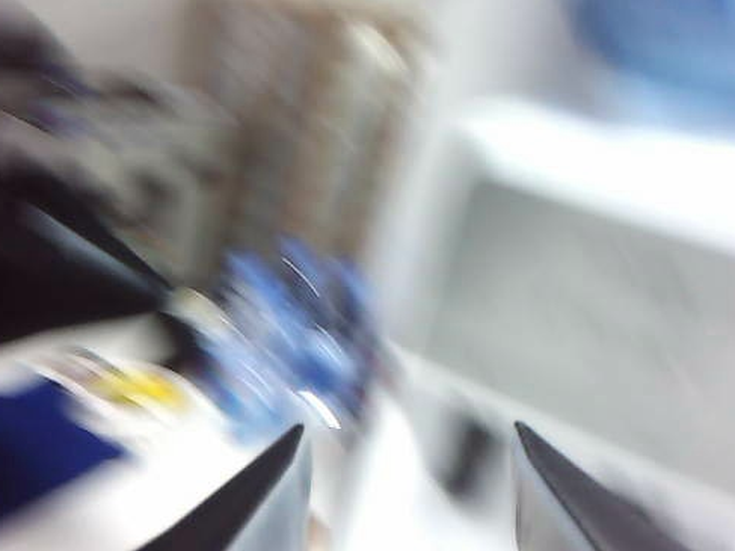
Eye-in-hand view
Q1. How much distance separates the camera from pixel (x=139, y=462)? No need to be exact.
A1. 0.66 m.

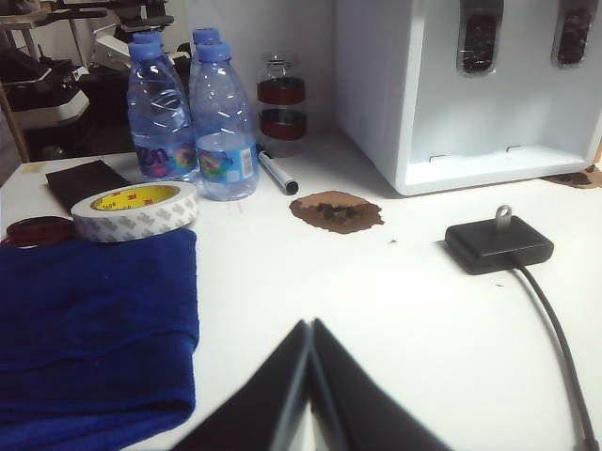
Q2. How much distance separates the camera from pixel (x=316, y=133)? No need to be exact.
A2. 0.67 m.

